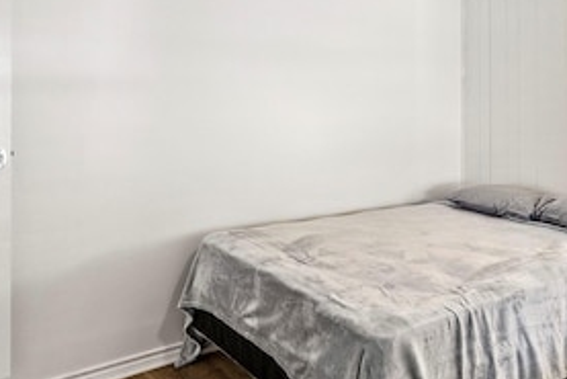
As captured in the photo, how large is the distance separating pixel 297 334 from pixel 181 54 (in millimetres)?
1611

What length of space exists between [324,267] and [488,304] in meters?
0.72

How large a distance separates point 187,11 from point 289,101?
0.77 m

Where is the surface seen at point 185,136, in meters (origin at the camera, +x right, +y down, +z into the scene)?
(-0.48, -0.30, 3.23)

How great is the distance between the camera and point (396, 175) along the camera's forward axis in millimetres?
3934

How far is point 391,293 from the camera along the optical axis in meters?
2.21

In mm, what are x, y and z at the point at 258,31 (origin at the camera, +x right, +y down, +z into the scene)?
(-128, -905, 3334)

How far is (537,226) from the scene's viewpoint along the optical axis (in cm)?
307

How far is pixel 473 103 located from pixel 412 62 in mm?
575

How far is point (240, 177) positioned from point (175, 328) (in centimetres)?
83

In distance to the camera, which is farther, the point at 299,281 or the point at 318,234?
the point at 318,234

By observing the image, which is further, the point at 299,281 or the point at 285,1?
the point at 285,1

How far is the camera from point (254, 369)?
263 cm

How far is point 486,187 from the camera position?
3.61m

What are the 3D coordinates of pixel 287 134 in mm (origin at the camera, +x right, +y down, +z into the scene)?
(43, -337, 3509)

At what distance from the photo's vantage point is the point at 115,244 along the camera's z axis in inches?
124

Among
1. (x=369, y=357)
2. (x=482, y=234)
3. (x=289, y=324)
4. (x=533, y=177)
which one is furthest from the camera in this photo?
(x=533, y=177)

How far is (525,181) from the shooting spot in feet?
12.1

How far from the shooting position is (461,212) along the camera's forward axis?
3.52 m

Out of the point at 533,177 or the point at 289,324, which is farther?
the point at 533,177

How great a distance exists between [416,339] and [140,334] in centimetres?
173

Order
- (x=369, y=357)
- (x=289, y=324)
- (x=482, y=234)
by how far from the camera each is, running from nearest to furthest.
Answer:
1. (x=369, y=357)
2. (x=289, y=324)
3. (x=482, y=234)

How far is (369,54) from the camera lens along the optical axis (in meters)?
3.72
